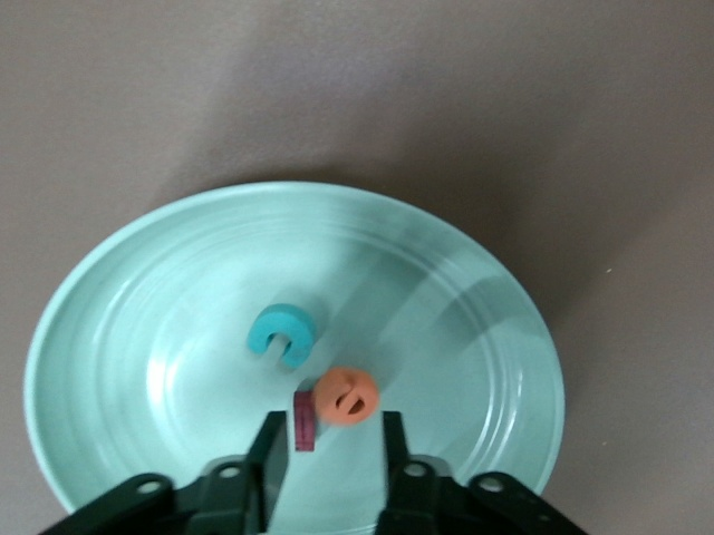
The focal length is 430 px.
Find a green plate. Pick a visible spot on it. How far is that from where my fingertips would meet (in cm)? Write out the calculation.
Where the fingertips would meet: at (333, 435), depth ≈ 16.4 cm
Green plate: at (469, 301), depth ≈ 15.5 cm
Forward = object depth - fingertip depth = 15.5 - 16.4 = -0.9 cm
Right of the fingertips ≈ 4.9 cm
Down from the fingertips ≈ -5.2 cm
Distance = √(forward² + right² + down²) = √((-0.9)² + 4.9² + (-5.2)²) = 7.2 cm
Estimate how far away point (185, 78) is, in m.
0.14
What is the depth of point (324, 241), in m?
0.15
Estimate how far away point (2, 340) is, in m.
0.17
